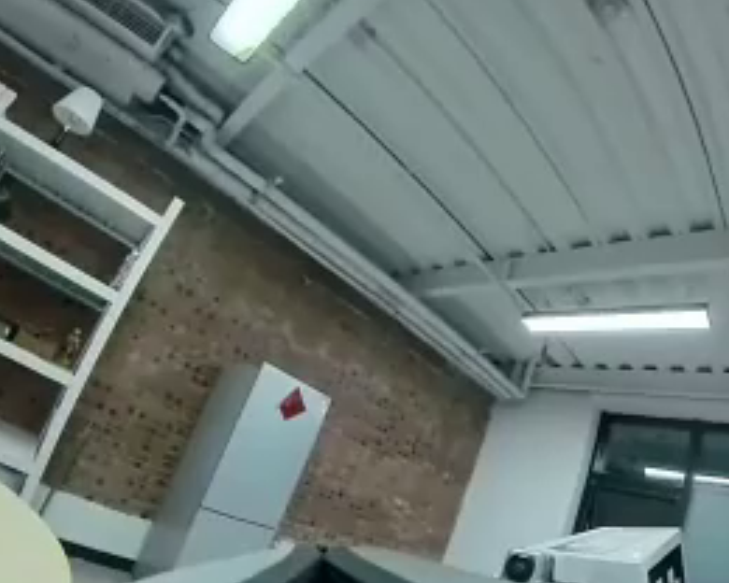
Looking through the camera, the spot at pixel (276, 399) is about 6.9 feet away.
From the lens, the spot at pixel (295, 29) is about 5.9 feet away.
Relative to the camera, the spot at pixel (141, 37) sits at a depth of 5.7 feet.
Measured from the camera, the spot at pixel (699, 334) is 8.3 feet away.
As far as I can tell, the spot at pixel (590, 99) is 5.3 feet from the camera.
The photo places the spot at pixel (595, 49) at a depth of 4.7 feet.
The depth of the spot at pixel (354, 393) is 10.2 feet.
